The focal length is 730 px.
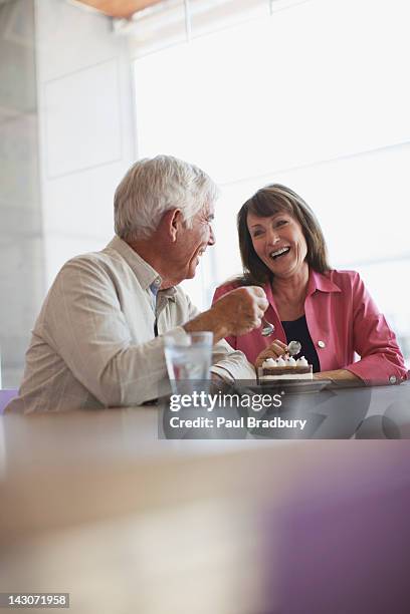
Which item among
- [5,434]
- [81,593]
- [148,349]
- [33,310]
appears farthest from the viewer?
[33,310]

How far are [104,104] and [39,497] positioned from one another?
481 centimetres

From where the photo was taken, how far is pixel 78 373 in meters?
1.22

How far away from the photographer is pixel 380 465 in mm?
523

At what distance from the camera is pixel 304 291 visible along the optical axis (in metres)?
2.22

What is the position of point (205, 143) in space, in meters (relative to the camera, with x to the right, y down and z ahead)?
(0.00, -1.02, 4.52)

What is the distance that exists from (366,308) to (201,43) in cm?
303

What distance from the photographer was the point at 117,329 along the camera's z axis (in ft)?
4.01

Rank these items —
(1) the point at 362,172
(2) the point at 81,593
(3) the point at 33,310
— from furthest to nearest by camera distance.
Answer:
(3) the point at 33,310
(1) the point at 362,172
(2) the point at 81,593

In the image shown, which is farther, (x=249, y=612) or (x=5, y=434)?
(x=5, y=434)

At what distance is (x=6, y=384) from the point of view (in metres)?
4.76

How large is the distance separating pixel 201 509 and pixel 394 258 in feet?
12.0

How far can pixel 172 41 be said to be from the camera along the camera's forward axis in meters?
4.71

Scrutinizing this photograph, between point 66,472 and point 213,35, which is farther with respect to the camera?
point 213,35

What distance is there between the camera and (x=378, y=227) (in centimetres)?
393

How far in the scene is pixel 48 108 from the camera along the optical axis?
484 centimetres

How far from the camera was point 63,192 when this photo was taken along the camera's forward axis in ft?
15.9

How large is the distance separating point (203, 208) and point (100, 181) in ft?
10.9

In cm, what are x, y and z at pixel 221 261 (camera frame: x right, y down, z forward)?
(10, -28, 446)

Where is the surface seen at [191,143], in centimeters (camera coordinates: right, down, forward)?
(-9, -103, 455)

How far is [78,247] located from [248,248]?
8.88 ft

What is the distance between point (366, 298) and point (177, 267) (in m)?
0.74
